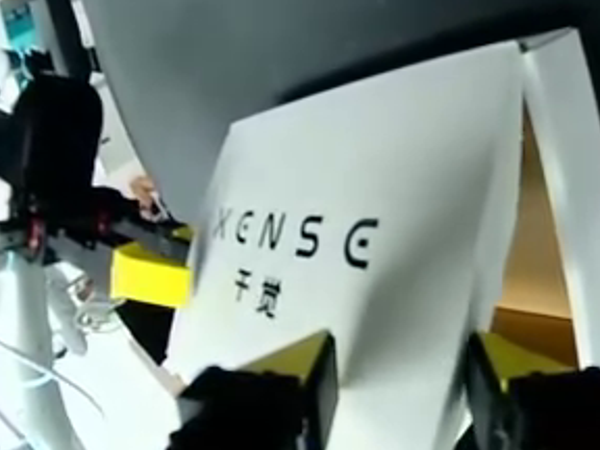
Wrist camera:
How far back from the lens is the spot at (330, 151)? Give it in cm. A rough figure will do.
18 centimetres
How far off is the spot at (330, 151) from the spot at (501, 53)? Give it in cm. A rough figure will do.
9 centimetres
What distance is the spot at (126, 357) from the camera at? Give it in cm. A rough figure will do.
307 centimetres
